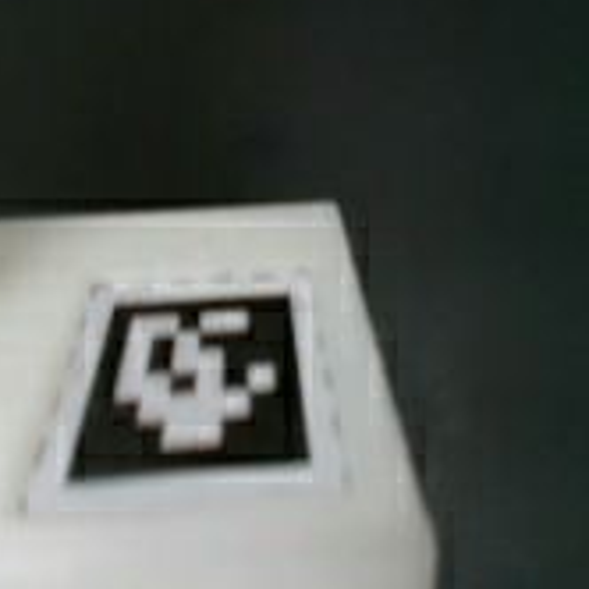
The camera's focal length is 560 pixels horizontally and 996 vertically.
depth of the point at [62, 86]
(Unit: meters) Roughly 0.126 meters from the viewpoint.
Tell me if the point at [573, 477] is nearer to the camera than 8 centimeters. no
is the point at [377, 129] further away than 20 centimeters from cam no
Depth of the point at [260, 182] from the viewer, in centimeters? About 13.7 centimeters from the camera.
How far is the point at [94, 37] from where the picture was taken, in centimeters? Approximately 12.5 centimeters.
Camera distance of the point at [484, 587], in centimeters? Depth: 17.5 centimeters.
